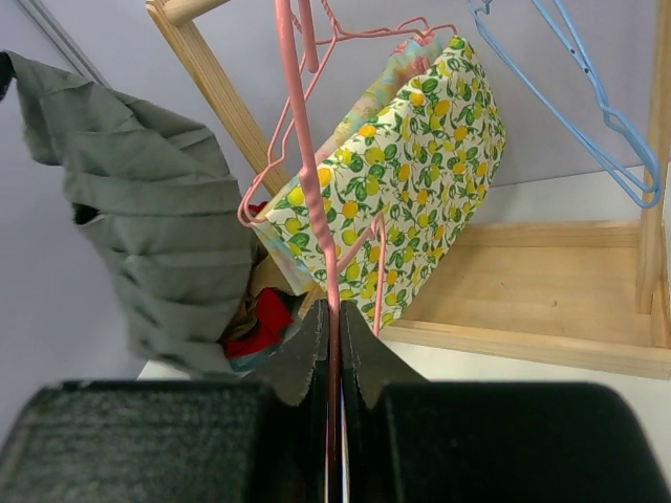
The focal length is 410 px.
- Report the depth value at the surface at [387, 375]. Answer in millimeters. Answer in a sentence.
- Looking through the camera, the surface at [387, 375] is about 81 millimetres away.
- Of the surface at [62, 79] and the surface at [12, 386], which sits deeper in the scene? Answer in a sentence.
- Looking at the surface at [62, 79] and the surface at [12, 386], the one further back is the surface at [12, 386].
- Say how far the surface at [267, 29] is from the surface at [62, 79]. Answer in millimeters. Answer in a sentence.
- From the surface at [267, 29] to the surface at [62, 79] it is 384 millimetres.
